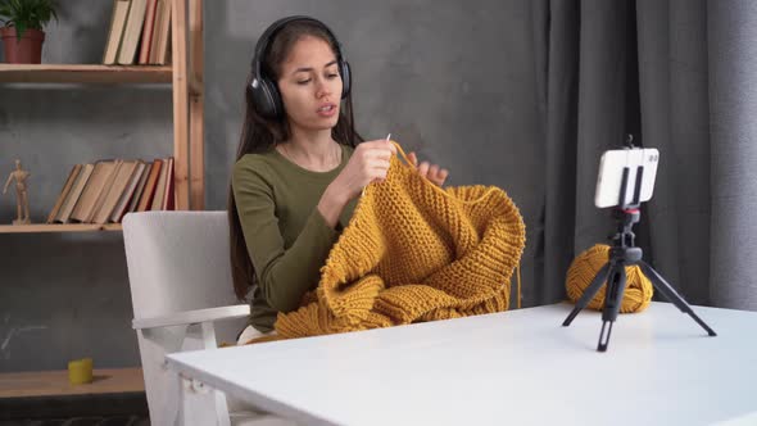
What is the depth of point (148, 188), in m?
2.291
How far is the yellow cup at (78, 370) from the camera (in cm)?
231.2
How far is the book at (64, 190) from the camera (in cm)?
229.3
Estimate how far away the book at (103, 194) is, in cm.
228.9
